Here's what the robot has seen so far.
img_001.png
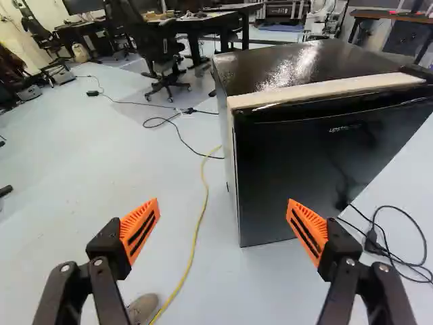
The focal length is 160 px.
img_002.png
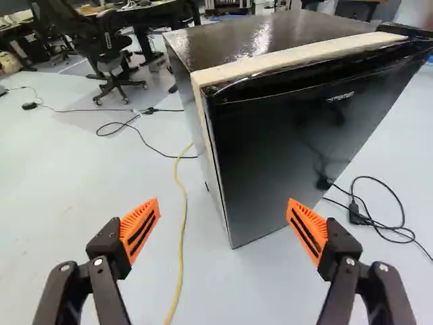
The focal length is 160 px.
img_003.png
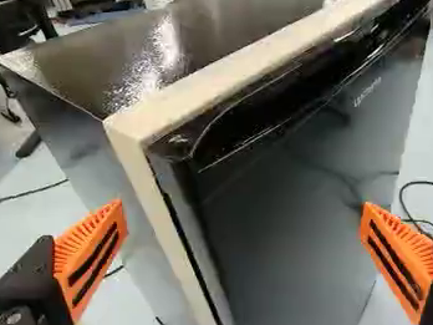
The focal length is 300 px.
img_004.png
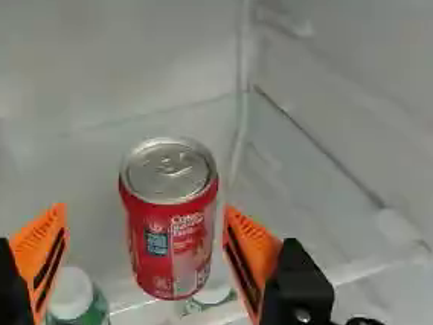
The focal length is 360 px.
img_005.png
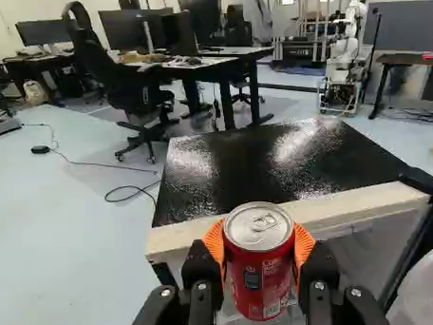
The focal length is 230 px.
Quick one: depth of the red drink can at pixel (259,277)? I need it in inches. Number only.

5.7

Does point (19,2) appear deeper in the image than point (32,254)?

Yes.

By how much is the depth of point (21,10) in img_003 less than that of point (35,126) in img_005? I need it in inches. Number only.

80.2

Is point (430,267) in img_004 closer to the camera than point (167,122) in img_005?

Yes.

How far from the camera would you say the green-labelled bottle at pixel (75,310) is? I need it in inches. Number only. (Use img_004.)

11.0

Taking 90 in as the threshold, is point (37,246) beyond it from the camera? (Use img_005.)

No.

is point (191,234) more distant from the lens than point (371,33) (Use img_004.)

No.

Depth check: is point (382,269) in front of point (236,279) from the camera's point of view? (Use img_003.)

Yes.

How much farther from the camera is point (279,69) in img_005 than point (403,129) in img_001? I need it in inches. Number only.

208.2

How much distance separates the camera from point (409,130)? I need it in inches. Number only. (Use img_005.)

89.0

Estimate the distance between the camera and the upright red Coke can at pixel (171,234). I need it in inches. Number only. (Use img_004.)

7.9

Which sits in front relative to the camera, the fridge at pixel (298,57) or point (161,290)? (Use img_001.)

fridge at pixel (298,57)

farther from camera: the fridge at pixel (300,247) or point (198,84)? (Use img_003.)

fridge at pixel (300,247)

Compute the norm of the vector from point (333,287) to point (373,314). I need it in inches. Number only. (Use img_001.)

1.2

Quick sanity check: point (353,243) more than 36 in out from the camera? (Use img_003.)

No.

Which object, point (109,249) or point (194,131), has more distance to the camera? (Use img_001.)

point (194,131)

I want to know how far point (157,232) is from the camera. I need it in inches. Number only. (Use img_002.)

35.4

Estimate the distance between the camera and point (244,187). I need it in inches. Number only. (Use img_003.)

8.0

